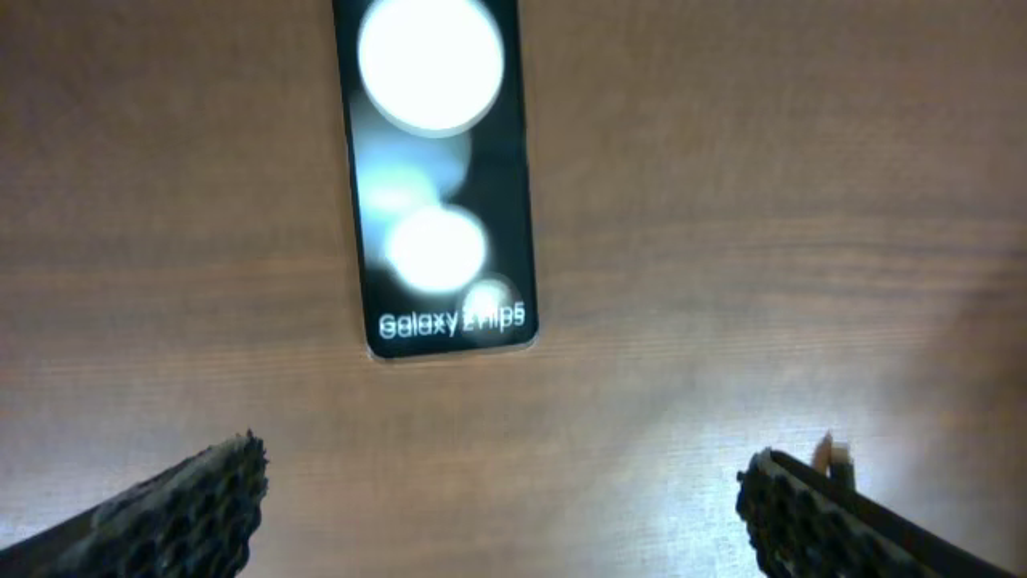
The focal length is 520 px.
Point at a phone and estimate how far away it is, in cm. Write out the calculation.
Position in the image: (429, 50)
Endpoints: (349, 180), (527, 169)
Apparent size = √((527 − 349)² + (180 − 169)²) = 178 px
Real size ≈ 7.0 cm
Depth = focal length × real size ÷ apparent size = 520 × 7.0 ÷ 178 = 20.4 cm
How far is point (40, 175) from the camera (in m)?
0.188
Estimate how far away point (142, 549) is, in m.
0.065
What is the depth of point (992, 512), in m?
0.277
